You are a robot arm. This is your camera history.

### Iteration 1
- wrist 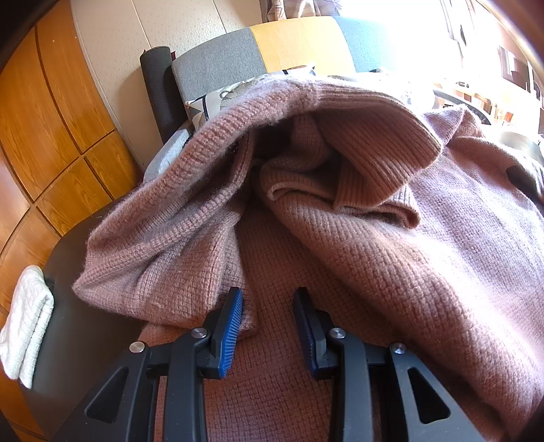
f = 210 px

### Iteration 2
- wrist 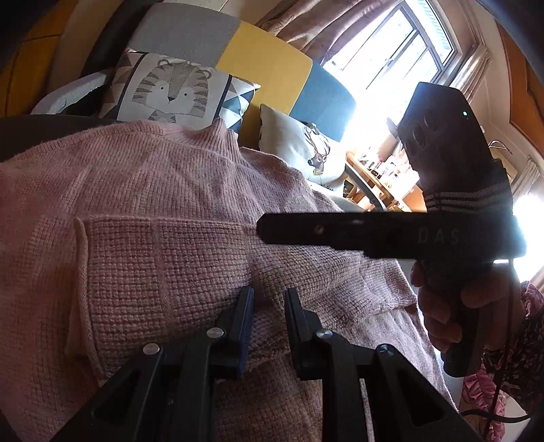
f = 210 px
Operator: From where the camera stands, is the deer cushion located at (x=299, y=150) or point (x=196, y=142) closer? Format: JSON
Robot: {"estimate": "point (x=196, y=142)"}
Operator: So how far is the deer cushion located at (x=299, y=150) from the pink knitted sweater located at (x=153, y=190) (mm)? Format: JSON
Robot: {"estimate_mm": 705}
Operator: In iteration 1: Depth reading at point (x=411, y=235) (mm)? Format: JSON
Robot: {"estimate_mm": 110}

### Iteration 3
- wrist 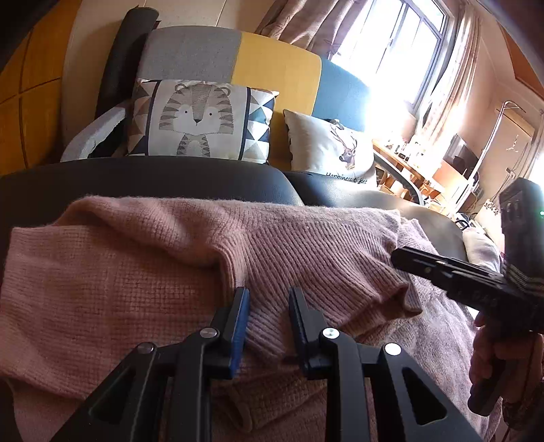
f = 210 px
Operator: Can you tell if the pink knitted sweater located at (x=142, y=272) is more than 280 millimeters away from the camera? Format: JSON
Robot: {"estimate": false}
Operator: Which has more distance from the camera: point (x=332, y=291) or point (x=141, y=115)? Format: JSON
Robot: {"estimate": "point (x=141, y=115)"}
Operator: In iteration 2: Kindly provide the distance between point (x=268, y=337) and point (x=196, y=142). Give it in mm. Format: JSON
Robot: {"estimate_mm": 219}
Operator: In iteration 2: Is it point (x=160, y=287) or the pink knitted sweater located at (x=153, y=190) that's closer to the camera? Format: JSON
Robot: {"estimate": "point (x=160, y=287)"}
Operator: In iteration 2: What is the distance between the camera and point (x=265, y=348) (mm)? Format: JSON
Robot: {"estimate_mm": 104}
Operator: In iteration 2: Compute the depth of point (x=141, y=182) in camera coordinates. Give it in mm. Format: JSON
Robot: {"estimate_mm": 139}
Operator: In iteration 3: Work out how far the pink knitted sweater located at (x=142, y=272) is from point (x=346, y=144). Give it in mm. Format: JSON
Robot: {"estimate_mm": 883}
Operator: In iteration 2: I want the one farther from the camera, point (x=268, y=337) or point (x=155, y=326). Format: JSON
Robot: {"estimate": "point (x=268, y=337)"}
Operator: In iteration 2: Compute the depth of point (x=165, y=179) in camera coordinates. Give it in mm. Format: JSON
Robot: {"estimate_mm": 154}
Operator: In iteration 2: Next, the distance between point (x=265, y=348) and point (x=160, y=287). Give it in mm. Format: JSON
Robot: {"estimate_mm": 64}
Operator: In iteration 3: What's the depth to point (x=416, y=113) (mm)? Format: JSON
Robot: {"estimate_mm": 1221}
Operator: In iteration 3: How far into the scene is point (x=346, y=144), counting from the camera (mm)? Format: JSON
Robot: {"estimate_mm": 780}
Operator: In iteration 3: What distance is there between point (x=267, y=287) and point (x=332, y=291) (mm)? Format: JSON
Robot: {"estimate_mm": 40}
